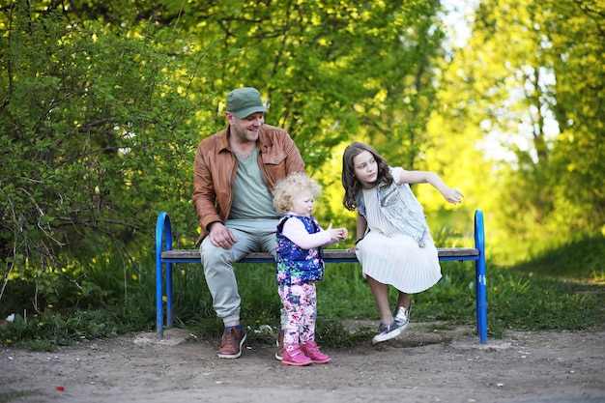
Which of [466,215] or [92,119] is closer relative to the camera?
[92,119]

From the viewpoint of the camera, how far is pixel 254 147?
539 centimetres

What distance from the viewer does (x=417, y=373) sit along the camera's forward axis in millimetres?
4477

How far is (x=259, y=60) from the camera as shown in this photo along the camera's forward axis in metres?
7.92

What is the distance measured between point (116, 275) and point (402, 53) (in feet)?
13.0

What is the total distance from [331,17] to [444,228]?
290 cm

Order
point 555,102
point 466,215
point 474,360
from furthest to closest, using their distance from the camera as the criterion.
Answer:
point 466,215, point 555,102, point 474,360

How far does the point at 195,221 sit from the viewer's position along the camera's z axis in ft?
20.3

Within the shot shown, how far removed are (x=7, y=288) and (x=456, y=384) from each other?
3.53 meters

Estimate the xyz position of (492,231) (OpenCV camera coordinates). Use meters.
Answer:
(3.59, 0.57, 15.72)

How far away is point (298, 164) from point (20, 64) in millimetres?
1973

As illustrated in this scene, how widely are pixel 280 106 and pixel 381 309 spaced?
3369 millimetres

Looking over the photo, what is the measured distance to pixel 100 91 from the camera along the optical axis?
17.7 ft

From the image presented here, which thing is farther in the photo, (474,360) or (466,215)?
(466,215)

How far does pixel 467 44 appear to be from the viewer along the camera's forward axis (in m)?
15.1

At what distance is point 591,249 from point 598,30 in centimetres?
260

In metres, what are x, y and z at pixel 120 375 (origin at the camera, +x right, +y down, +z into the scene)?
(-0.97, 0.93, 4.45)

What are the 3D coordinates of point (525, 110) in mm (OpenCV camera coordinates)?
(3852, -1571, 14398)

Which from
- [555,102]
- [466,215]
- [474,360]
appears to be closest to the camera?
[474,360]

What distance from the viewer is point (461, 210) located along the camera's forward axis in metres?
19.5

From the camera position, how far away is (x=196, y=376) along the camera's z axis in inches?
174

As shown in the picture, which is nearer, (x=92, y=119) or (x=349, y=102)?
(x=92, y=119)

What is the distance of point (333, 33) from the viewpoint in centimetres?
861
